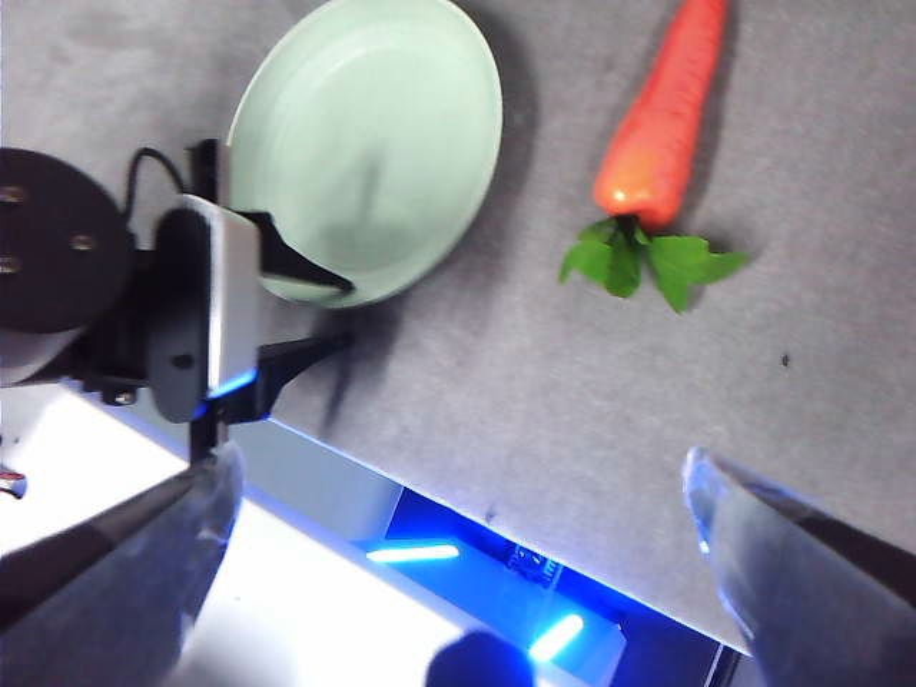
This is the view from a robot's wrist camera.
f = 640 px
> What's the along-axis gap between the gripper tips and the carrot located at (x=644, y=175)? Use m.
0.198 metres or so.
> From the camera, how far is the green plate located at (x=364, y=135)? Use m.
It's about 0.426 metres away.
> right of the claw: the carrot located at (x=644, y=175)?
yes
> Find the gripper displacement, left-right and up-down in the camera view, that aligns it with the green plate located at (x=364, y=135). Use m.
Just 0.068 metres left and 0.045 metres up.
> My hand camera: how far up or down to the carrot located at (x=644, y=175) from my aim? Use m.
0.035 metres up in the tool frame.
